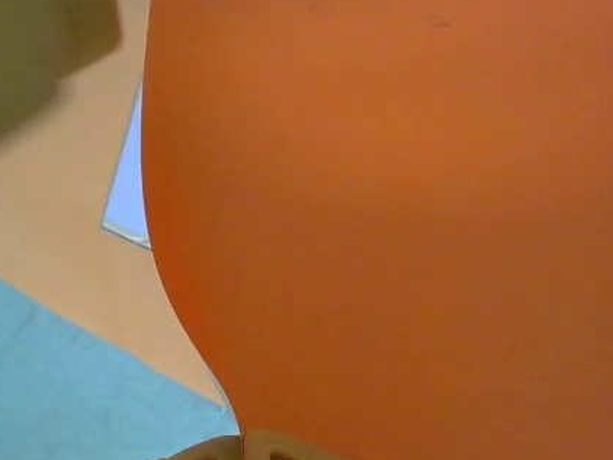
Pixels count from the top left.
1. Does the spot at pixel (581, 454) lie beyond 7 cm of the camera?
yes
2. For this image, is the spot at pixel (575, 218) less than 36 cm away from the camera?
yes
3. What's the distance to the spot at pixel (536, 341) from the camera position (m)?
roughly 0.173 m
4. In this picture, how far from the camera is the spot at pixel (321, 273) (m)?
roughly 0.205 m
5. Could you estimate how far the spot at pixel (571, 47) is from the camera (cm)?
roughly 17.2 cm
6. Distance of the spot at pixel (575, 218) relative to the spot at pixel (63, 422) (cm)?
roughly 26.8 cm
